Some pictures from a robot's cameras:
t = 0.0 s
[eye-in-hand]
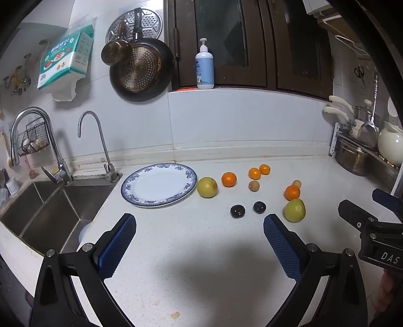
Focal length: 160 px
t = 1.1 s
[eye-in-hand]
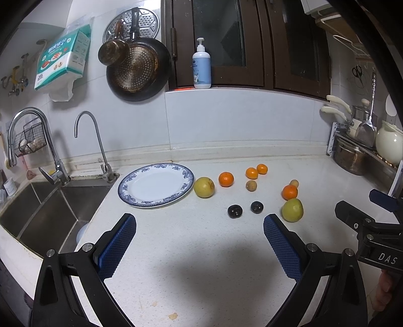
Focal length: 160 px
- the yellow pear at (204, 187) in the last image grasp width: 0.049 metres.
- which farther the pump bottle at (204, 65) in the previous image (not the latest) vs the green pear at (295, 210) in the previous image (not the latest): The pump bottle.
